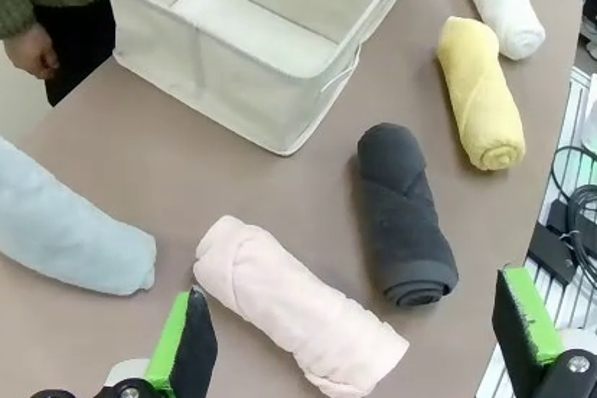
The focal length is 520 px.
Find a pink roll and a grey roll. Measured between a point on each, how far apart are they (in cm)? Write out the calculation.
Pink roll: at (300, 307), depth ≈ 45.0 cm
Grey roll: at (401, 215), depth ≈ 53.1 cm
Gap across the image ≈ 12.7 cm
Depth gap = 53.1 − 45.0 = 8.1 cm
Straight-line distance = √(gap across the image² + depth gap²) = √(12.7² + 8.1²) = 15.1 cm
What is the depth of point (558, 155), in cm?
91.9
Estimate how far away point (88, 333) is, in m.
0.47
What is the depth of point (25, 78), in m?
1.63
